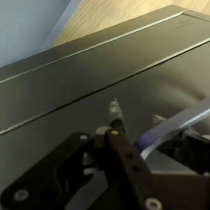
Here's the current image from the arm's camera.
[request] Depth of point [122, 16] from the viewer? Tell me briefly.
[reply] The camera is 0.341 m from point [122, 16].
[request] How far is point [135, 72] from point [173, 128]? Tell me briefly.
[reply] I get 0.119 m.
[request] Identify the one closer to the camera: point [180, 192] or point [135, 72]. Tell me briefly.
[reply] Going with point [180, 192].
